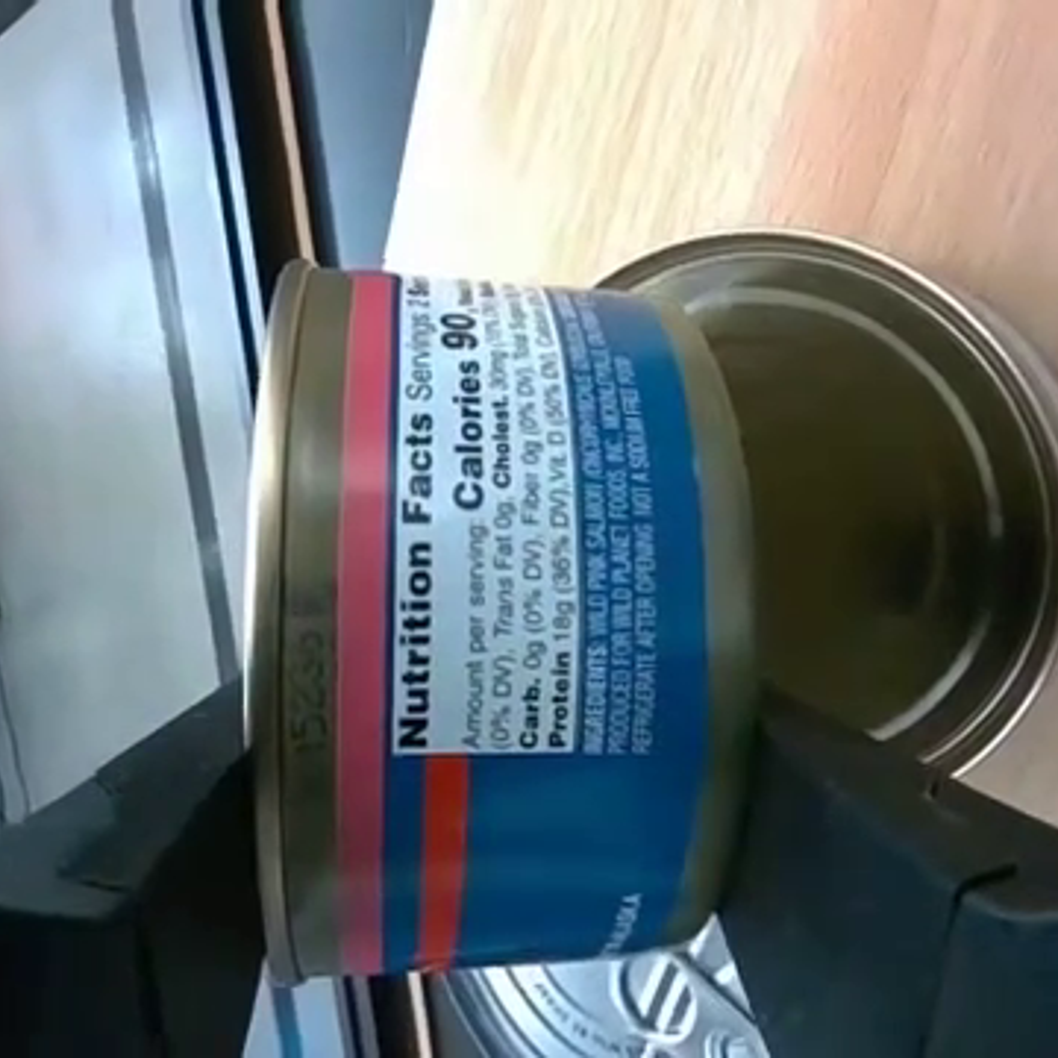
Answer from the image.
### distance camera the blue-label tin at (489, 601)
~8.0 cm

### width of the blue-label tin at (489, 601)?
~4.4 cm

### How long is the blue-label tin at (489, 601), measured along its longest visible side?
~6.6 cm

